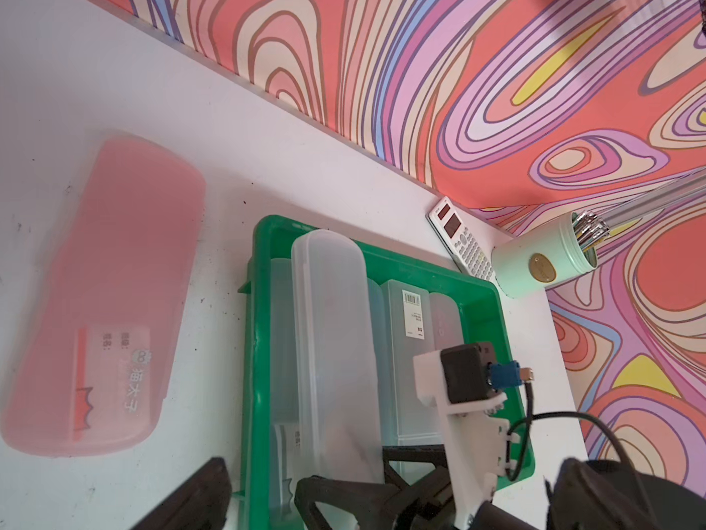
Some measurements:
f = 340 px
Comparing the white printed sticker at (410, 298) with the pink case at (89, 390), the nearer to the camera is the pink case.
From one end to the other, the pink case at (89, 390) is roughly 8.6 in.
